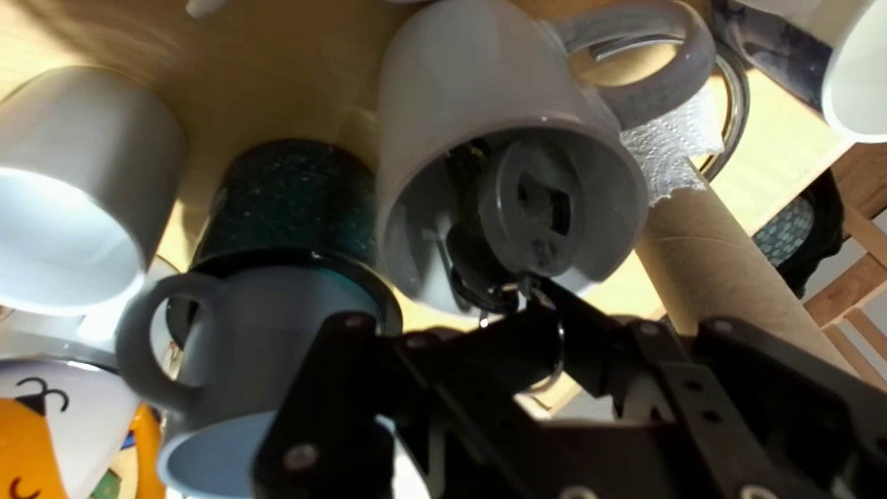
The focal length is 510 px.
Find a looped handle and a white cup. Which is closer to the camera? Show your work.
Looped handle: pixel (639, 101), depth ≈ 16.0 cm
White cup: pixel (91, 130), depth ≈ 20.1 cm
Depths: 16.0 < 20.1
Closer: looped handle
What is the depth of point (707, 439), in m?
0.079
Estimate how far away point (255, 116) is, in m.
0.255
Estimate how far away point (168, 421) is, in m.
0.173
